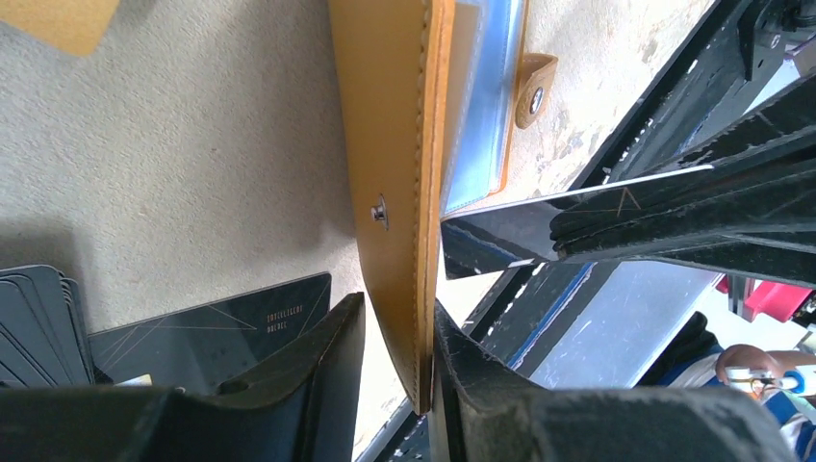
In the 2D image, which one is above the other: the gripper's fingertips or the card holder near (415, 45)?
The card holder near (415, 45).
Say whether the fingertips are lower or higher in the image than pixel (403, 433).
Higher.
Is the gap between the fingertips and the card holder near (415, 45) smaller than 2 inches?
Nope.
